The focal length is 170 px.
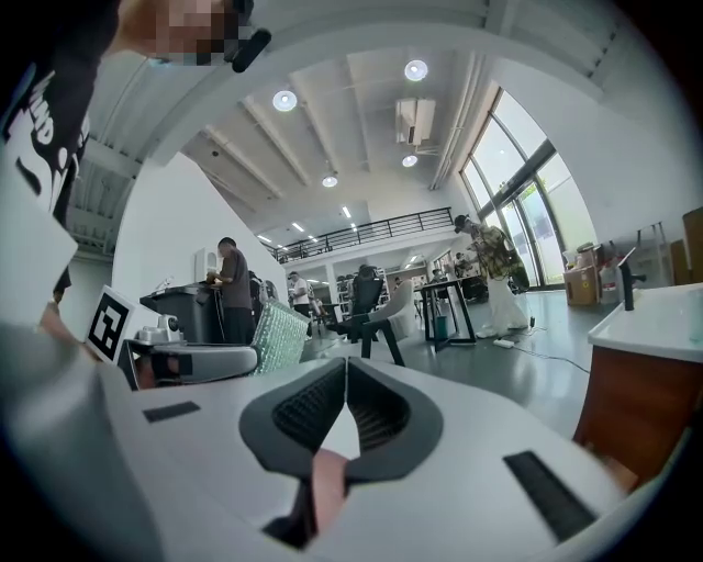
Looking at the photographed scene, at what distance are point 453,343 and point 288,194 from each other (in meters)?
7.22

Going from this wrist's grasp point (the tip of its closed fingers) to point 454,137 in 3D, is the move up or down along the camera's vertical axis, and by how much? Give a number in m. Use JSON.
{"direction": "up", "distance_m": 3.884}

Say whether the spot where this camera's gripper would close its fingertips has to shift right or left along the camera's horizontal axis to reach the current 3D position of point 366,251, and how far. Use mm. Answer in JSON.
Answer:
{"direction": "right", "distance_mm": 575}

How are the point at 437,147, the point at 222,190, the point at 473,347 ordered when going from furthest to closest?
1. the point at 222,190
2. the point at 437,147
3. the point at 473,347

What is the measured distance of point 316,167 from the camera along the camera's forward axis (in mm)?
5572

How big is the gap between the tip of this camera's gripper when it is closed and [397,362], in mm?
684

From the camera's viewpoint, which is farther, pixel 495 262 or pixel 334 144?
pixel 334 144

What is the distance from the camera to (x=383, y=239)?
5.82 m

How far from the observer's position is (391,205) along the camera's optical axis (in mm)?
5949

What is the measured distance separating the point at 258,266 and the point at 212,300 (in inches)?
104.35

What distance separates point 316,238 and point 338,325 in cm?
498.0

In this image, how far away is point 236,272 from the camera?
49.61 inches

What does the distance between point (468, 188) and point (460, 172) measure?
0.65 meters

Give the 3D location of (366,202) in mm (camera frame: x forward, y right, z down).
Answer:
(6040, 603, -2817)

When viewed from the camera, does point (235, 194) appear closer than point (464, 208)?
No

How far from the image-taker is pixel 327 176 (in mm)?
5024

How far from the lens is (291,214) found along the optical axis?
6364 mm

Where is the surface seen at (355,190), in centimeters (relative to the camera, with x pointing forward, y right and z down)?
(598.3, 18.2, -330.1)

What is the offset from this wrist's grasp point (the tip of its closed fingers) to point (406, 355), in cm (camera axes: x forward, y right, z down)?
(162.1, 64.9, 85.4)

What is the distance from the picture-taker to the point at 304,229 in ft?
21.27

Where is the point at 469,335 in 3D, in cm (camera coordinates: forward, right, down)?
(154.5, 131.7, 66.2)

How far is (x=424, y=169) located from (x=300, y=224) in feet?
17.72

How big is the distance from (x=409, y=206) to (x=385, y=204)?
932 mm

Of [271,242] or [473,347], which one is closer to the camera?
[473,347]

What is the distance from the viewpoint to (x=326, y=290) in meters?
6.39

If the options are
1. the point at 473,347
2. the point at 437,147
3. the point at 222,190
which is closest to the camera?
the point at 473,347

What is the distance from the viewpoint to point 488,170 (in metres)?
3.28
